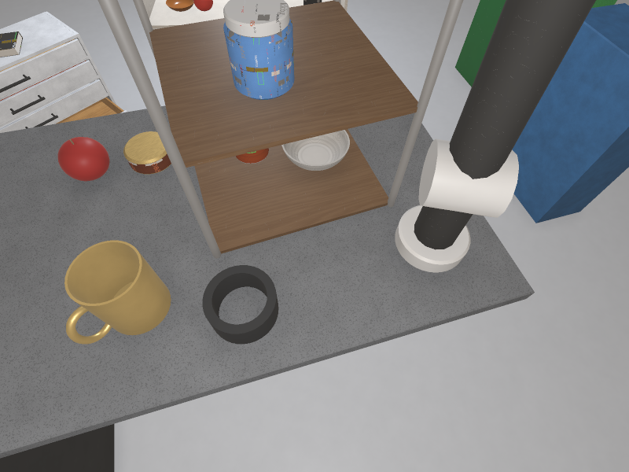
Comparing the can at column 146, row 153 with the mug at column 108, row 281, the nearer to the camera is the mug.
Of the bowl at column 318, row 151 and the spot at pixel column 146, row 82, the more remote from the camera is the bowl at column 318, row 151.
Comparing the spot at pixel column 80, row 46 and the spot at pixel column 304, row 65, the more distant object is the spot at pixel column 80, row 46.
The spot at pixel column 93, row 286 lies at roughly 19.4 inches from the camera.
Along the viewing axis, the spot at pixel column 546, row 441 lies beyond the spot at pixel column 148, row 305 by 26.6 inches.
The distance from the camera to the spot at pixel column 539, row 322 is 53.9 inches.
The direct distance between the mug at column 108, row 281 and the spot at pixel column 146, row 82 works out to 12.7 inches.
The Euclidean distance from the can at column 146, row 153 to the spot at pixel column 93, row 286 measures 10.8 inches.
